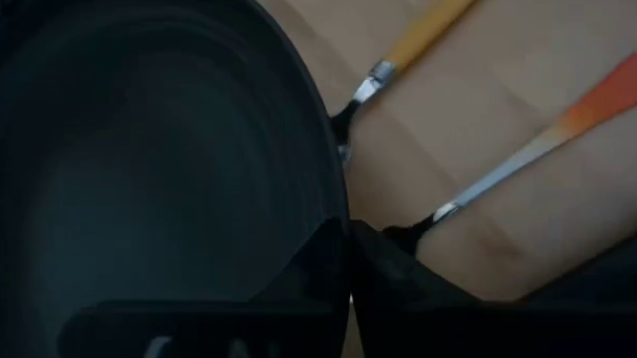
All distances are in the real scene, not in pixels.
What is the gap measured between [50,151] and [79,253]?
2.08 inches

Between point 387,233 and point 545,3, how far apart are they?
13.3cm

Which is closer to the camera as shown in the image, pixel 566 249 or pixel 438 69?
pixel 566 249

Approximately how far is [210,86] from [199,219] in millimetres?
57

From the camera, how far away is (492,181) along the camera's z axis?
0.149 meters

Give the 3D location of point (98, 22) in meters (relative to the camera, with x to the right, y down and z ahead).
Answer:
(-0.100, -0.071, 0.153)

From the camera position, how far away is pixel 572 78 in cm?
14.7

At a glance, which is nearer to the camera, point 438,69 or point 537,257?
point 537,257

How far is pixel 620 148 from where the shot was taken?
0.441ft

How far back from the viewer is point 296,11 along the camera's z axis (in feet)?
0.738

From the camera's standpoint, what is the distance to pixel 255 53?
0.426 feet

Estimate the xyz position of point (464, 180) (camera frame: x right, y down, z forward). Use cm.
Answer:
(6.7, 0.1, 15.5)

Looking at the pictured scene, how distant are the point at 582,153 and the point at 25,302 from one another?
262 mm

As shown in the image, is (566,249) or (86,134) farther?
(86,134)

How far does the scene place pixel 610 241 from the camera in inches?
5.05

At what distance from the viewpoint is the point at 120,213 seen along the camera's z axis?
0.507 ft

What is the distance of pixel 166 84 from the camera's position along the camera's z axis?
0.152 metres

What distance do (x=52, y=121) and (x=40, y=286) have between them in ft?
0.264

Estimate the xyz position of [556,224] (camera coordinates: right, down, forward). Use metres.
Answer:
(0.097, 0.018, 0.137)

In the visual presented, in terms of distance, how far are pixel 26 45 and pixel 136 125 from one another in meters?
0.066

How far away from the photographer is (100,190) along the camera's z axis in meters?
0.158
